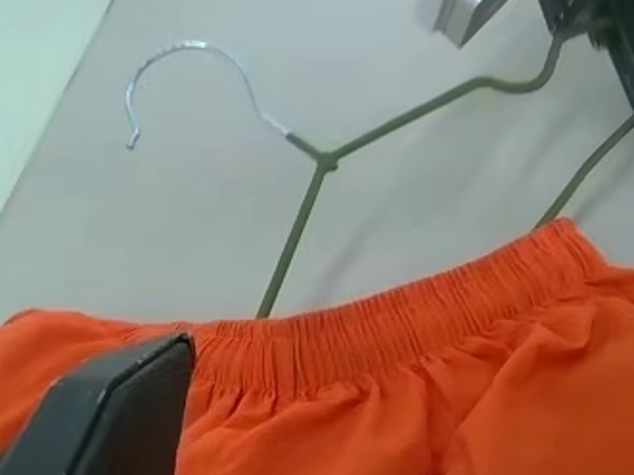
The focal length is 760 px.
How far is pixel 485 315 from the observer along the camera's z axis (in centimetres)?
28.4

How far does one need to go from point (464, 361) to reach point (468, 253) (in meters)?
0.078

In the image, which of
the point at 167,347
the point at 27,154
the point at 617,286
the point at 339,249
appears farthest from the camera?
the point at 27,154

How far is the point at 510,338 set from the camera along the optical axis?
0.272m

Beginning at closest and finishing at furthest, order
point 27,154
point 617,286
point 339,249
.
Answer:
point 617,286, point 339,249, point 27,154

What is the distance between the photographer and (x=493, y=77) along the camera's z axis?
0.418 meters

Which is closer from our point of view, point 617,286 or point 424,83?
point 617,286

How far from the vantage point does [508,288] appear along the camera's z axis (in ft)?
0.928

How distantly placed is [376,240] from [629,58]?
13.5cm

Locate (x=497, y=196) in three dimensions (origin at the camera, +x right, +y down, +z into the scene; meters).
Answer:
(0.085, -0.019, 0.357)

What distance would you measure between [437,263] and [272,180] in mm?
112

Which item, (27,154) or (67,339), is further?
(27,154)

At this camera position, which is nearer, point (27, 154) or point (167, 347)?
point (167, 347)

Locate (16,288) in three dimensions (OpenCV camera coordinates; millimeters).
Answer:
(-162, 28, 421)

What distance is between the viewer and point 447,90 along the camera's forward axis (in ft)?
1.379

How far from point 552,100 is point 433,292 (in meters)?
0.149

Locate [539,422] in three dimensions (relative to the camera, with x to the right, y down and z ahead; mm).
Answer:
(75, 62, 247)

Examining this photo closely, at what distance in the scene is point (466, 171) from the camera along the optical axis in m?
0.374

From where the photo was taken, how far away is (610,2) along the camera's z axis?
1.032ft

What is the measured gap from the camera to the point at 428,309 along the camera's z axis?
0.294m

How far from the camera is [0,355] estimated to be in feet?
1.046

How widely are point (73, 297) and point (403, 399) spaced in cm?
20.4

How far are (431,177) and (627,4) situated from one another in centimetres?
11.7
